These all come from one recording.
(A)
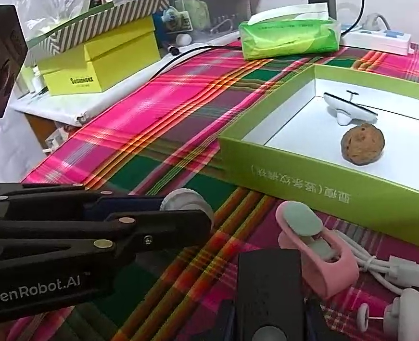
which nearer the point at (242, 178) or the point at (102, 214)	The point at (102, 214).
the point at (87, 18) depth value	39.6cm.
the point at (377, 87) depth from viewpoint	22.0cm.
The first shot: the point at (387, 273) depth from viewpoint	10.8cm.
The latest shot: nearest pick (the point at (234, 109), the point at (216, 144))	The point at (216, 144).
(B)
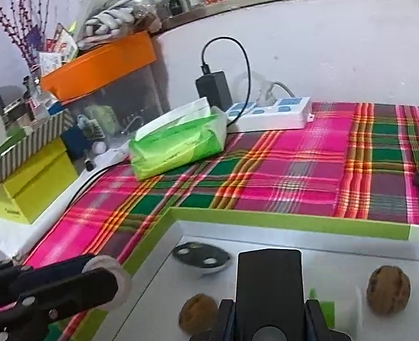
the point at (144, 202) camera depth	36.5cm.
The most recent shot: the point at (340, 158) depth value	31.4cm.
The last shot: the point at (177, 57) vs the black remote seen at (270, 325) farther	The point at (177, 57).
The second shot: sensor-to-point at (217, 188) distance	32.9cm.
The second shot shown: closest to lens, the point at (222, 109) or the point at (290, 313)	The point at (290, 313).
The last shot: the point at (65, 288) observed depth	12.1cm.
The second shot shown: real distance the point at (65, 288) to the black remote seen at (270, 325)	9.6cm.
